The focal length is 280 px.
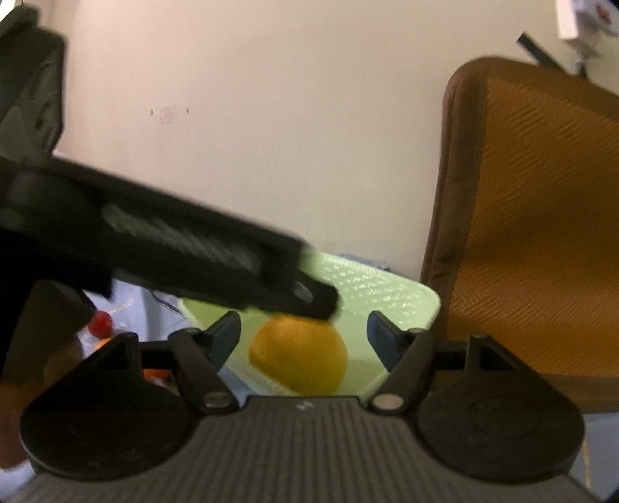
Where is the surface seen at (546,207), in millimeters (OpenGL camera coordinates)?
(231, 40, -199)

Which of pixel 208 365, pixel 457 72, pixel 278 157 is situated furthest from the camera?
pixel 278 157

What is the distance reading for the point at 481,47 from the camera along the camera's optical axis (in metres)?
0.185

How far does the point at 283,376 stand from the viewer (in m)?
0.158

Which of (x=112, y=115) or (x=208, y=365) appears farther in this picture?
(x=112, y=115)

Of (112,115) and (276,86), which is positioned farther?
(112,115)

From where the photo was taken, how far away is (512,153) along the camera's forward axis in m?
0.196

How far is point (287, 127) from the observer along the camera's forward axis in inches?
11.65

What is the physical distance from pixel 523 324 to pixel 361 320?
175mm

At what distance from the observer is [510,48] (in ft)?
0.561

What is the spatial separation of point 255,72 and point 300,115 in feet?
0.251

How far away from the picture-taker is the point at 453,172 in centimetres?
23.1

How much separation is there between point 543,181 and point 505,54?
0.127 meters

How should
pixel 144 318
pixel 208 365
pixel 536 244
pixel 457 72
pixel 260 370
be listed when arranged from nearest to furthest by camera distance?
pixel 208 365
pixel 260 370
pixel 457 72
pixel 536 244
pixel 144 318

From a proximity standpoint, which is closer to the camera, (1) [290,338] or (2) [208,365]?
(2) [208,365]

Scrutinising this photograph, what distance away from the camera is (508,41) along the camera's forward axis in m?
0.168

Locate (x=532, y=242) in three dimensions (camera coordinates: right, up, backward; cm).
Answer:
(22.5, 0.7, -21.8)

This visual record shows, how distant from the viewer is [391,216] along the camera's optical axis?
0.961ft

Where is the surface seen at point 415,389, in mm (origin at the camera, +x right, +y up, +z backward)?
(28, -34, -61)

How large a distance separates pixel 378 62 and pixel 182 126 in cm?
26.3

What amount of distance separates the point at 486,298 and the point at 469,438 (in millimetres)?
264

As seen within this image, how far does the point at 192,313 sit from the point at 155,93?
332mm

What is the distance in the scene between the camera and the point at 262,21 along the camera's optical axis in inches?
9.83
